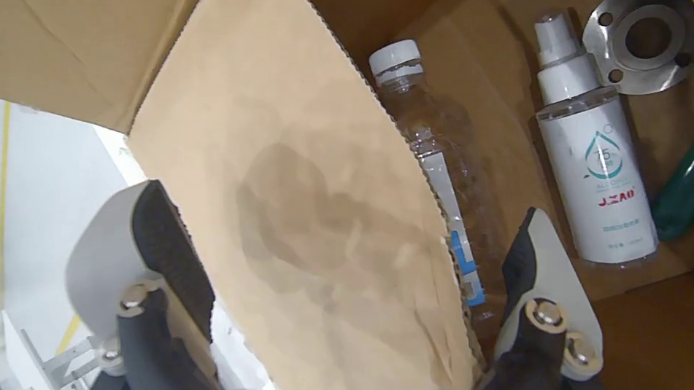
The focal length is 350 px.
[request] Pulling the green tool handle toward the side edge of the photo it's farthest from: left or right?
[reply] Left.
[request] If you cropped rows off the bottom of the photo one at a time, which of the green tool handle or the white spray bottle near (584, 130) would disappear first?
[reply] The green tool handle.
